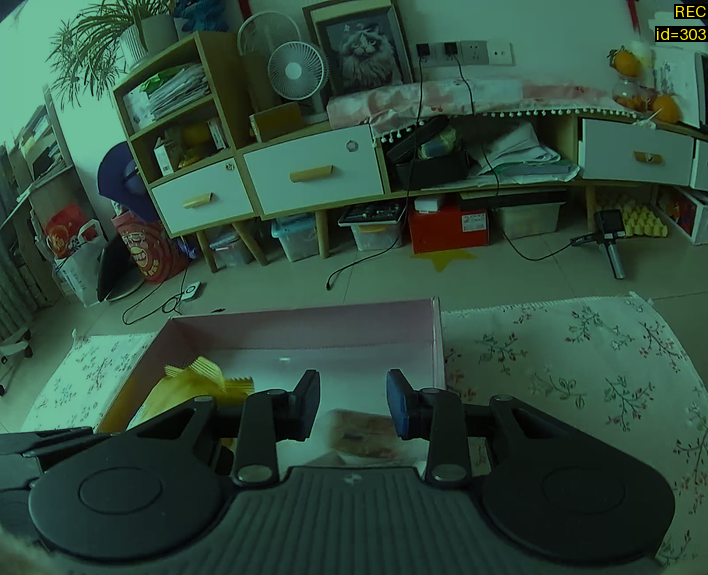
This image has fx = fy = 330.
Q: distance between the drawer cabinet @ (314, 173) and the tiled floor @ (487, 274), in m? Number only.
0.526
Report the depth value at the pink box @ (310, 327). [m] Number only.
0.263
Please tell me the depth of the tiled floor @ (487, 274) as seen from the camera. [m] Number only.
0.803
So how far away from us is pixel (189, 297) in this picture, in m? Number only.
1.049
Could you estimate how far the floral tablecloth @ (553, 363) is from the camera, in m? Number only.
0.208
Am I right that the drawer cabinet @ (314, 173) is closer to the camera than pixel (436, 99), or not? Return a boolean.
false
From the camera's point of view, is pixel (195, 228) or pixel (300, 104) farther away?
pixel (195, 228)
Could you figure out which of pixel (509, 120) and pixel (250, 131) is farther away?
pixel (250, 131)
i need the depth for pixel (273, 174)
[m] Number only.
0.854
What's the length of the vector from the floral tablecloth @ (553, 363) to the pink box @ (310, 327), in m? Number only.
0.192
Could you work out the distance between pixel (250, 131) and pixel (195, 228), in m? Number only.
0.377
